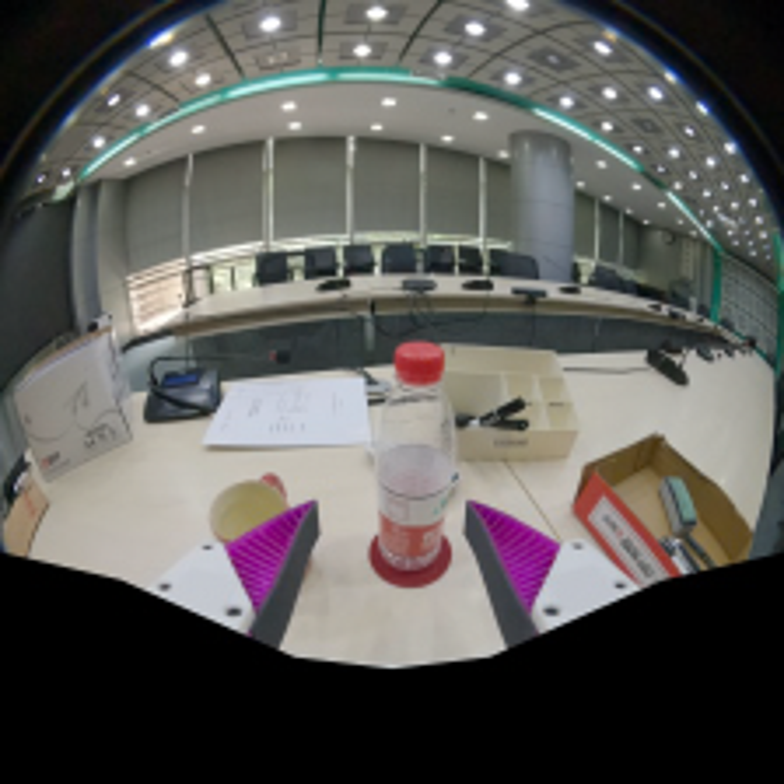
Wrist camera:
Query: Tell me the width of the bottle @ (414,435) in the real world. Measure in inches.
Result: around 2.2 inches
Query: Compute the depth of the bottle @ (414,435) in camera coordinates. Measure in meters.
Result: around 0.199 meters
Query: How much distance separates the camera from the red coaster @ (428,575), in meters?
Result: around 0.272 meters
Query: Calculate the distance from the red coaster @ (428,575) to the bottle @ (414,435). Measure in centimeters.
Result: around 17.9 centimeters
